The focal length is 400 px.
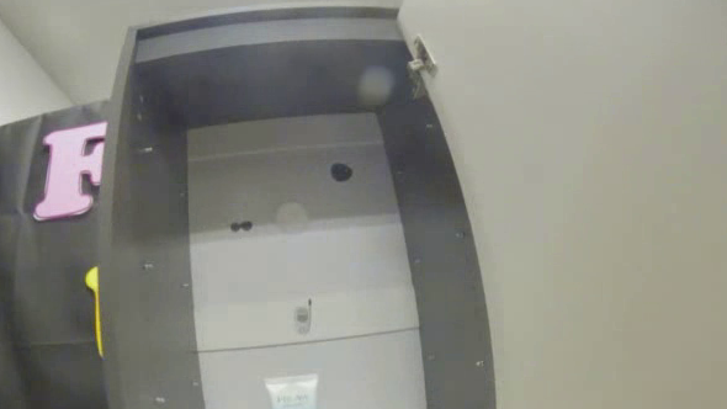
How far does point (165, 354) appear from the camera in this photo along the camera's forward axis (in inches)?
15.74

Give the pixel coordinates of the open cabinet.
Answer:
(287,322)

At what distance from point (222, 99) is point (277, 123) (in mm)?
162

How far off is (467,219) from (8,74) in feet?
8.271

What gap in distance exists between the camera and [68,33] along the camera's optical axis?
68.08 inches

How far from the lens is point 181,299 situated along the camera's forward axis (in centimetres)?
52.5

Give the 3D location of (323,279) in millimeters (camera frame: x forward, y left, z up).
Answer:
(644, 66, -141)

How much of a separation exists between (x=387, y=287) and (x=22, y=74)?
2.573 m

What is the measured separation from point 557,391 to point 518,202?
174 mm

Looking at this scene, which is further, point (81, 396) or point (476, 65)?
point (81, 396)

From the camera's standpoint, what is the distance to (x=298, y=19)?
507 mm

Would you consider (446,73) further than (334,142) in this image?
No

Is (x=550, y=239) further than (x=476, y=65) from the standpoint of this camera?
No

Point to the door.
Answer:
[645, 235]

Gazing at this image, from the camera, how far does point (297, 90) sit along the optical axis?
2.159ft

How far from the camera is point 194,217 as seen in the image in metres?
0.660

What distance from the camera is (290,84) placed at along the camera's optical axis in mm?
626

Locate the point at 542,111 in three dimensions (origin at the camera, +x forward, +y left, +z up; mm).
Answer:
(274, -138, 85)

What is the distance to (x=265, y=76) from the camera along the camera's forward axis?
0.583 metres
